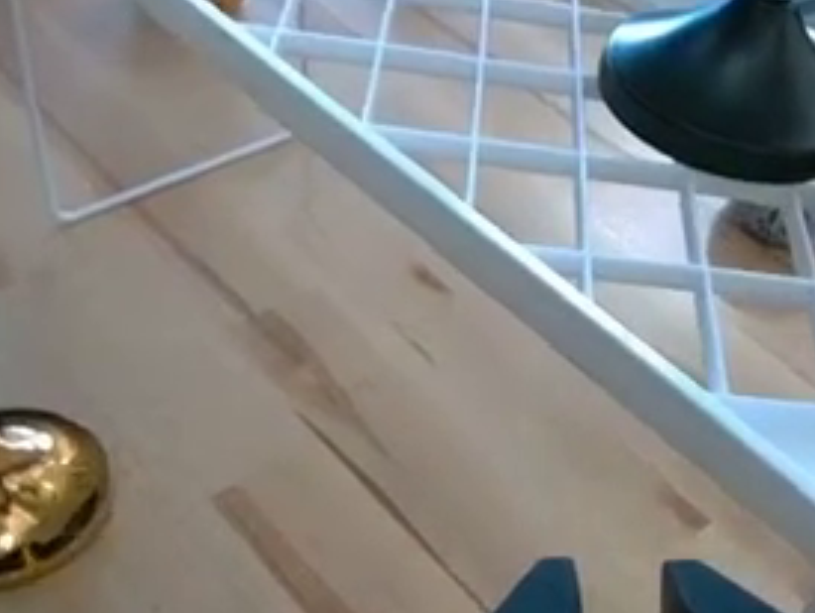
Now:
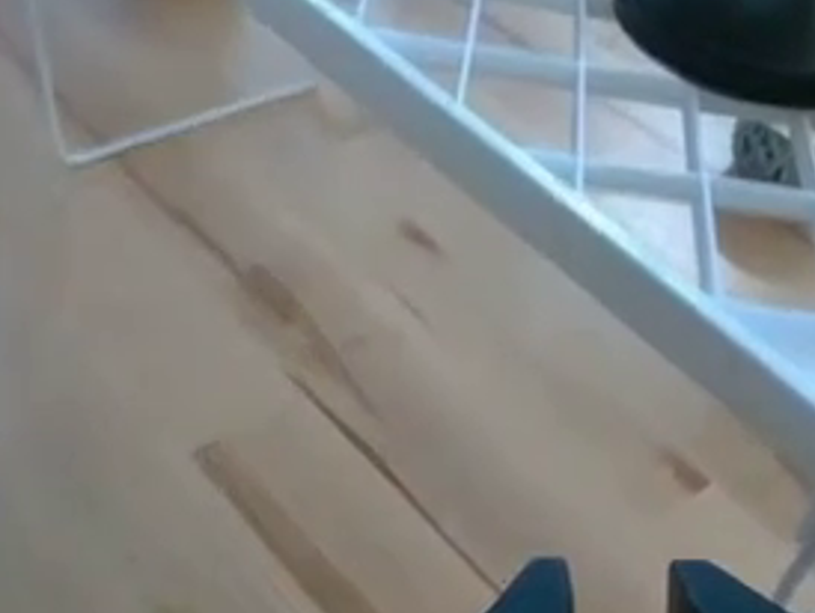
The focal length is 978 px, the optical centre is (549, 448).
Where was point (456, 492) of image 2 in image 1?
[464, 534]
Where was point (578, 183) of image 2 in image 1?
[584, 280]
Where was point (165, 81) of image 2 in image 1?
[179, 128]
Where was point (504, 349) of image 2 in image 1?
[509, 392]
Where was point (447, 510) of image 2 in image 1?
[456, 551]
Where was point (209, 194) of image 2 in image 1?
[224, 241]
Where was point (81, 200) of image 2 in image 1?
[101, 248]
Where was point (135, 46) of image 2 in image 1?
[150, 92]
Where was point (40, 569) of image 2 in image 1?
out of view
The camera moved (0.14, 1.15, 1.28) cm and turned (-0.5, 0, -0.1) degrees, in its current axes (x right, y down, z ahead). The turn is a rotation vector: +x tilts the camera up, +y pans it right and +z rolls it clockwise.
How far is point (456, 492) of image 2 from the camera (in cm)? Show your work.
Match in image 1: (464, 534)
Lens distortion: small
With the camera's turn undone = (464, 534) rotated by (0.5, 0, 0.1) degrees = (464, 525)
Parallax in y = 525 - 492 = 33 px
Pixels from centre = 525 - 448 = 77 px
Depth = (focal length * move down - pixels from centre * move ahead) / parallax = (978 * 1.15 - 77 * 1.28) / 33 = (1124.7 - 98.56) / 33 = 1026.14 / 33 = 31.1 cm
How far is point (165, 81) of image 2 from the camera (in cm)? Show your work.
Match in image 1: (179, 128)
Lens distortion: small
With the camera's turn undone = (179, 128) rotated by (0.5, 0, 0.1) degrees = (178, 118)
Parallax in y = 118 - 81 = 37 px
Pixels from centre = 118 - 448 = -330 px
Depth = (focal length * move down - pixels from centre * move ahead) / parallax = (978 * 1.15 - (-330) * 1.28) / 37 = (1124.7 - (-422.4)) / 37 = 1547.1 / 37 = 41.8 cm
